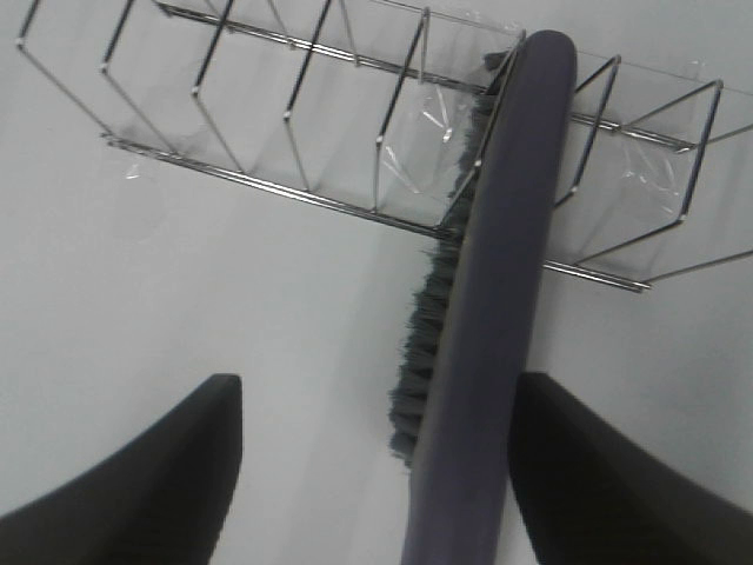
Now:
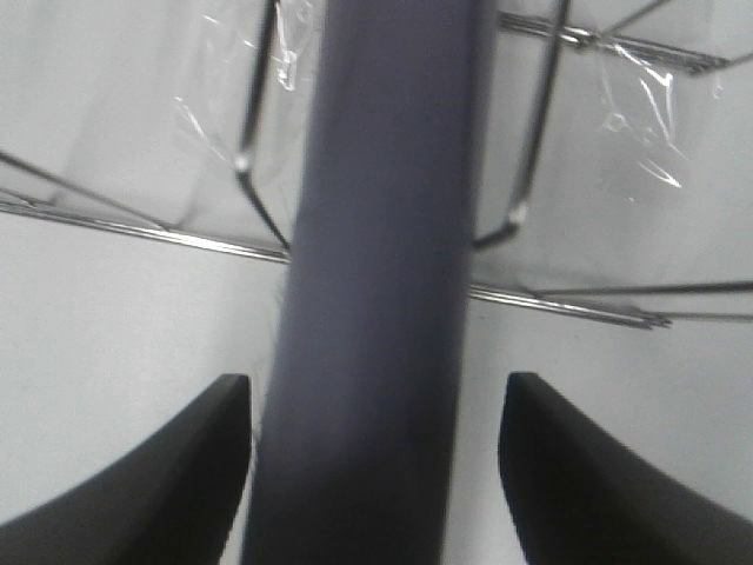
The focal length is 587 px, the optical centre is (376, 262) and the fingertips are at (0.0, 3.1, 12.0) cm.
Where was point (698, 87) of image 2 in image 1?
[679, 159]
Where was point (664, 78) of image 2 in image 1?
[660, 152]
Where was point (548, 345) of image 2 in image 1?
[581, 297]
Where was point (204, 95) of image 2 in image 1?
[400, 142]
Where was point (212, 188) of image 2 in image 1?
[397, 194]
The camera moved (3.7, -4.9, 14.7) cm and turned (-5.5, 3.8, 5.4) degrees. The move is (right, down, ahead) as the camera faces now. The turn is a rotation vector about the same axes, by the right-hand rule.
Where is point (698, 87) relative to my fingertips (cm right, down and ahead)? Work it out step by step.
Same point in image 1: (679, 159)
Lens distortion: small
Without the rotation = (679, 159) rotated by (5.5, -3.8, -5.4) degrees = (624, 78)
Parallax in x = 624 − 698 = -74 px
Pixels from centre = 624 − 376 = 248 px
Depth = (focal length × move right − pixels from centre × move ahead) / parallax = (587 × 3.7 − 248 × 14.7) / (-74) = (2171.9 − 3645.6) / (-74) = -1473.7 / (-74) = 19.9 cm
Right of the camera ≈ 10.7 cm
Down from the camera ≈ -5.9 cm
Offset = (right, down, depth) − fingertips = (10.7, -5.9, 19.9) − (0.0, 3.1, 12.0) = (10.7, -9.0, 7.9) cm
Between the fingers? no
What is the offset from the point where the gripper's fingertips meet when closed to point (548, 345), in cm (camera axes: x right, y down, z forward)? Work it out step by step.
Same point in image 1: (581, 297)
Lens distortion: small
Without the rotation = (581, 297) rotated by (5.5, -3.8, -5.4) degrees = (538, 223)
Parallax in y = 223 − 345 = -122 px
Pixels from centre = 223 − 262 = -39 px
Depth = (focal length × move down − pixels from centre × move ahead) / parallax = (587 × (-4.9) − (-39) × 14.7) / (-122) = (-2876.3 − (-573.3)) / (-122) = -2303 / (-122) = 18.9 cm
Right of the camera = (x − centre x) × depth / focal length = (548 − 376) × 18.9 / 587 = 5.5 cm
Down from the camera = (y − centre y) × depth / focal length = (345 − 262) × 18.9 / 587 = 2.7 cm
Offset = (right, down, depth) − fingertips = (5.5, 2.7, 18.9) − (0.0, 3.1, 12.0) = (5.5, -0.4, 6.9) cm
Between the fingers? no
